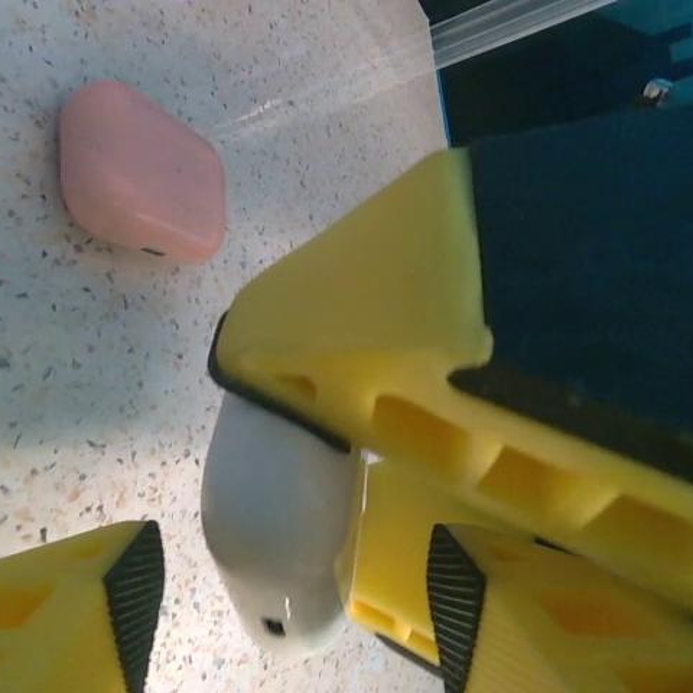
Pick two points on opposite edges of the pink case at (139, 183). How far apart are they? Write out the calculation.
Physical size ≈ 4.3 cm
Opposite edges: (122, 246), (160, 108)
Size in pixels = sqrt((160 - 122)^2 + (246 - 108)^2) = 143 px
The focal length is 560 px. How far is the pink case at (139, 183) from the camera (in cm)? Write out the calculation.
Depth = focal length * physical size / size in pixels = 560 * 4.3 / 143 = 16.8 cm
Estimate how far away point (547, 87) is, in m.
0.66
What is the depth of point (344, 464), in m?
0.07
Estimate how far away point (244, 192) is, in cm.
23.8
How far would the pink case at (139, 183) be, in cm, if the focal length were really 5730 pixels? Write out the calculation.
Depth = focal length * physical size / size in pixels = 5730 * 4.3 / 143 = 172.3 cm
